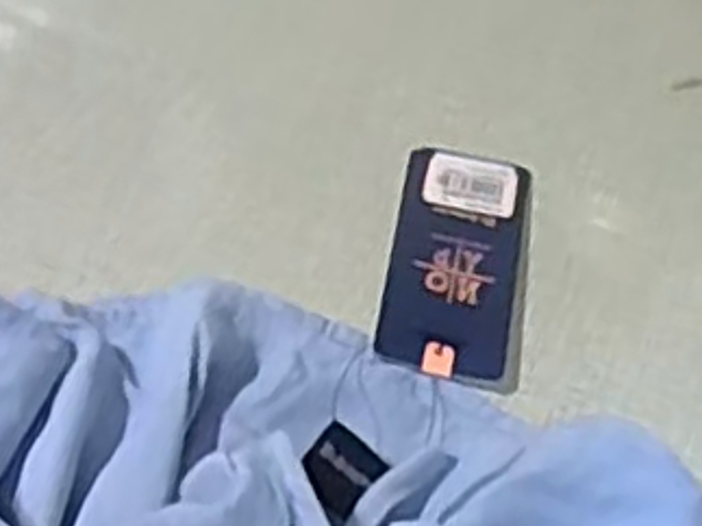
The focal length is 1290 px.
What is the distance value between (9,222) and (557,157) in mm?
223

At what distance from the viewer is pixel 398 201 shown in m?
0.51

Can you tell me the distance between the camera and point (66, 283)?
0.46 meters

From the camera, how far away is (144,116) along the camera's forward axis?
20.72 inches

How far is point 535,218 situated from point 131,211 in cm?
15.7

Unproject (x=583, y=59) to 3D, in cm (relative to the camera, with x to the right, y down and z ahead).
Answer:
(10.2, -9.1, 59.0)

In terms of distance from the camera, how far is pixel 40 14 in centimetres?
56.4

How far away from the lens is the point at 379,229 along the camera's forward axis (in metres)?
0.49

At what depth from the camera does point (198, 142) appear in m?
0.52

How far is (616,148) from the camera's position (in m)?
0.55

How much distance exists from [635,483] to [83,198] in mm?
227

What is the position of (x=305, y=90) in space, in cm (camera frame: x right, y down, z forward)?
(-2.0, -7.4, 54.7)

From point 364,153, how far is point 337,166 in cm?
1.4

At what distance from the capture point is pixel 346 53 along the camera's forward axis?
0.57 metres

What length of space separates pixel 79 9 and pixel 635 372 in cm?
28.9

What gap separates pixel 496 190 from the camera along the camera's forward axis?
1.708ft

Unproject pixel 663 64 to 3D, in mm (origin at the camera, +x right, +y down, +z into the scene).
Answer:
(137, -89, 591)

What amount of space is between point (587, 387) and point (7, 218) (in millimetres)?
221
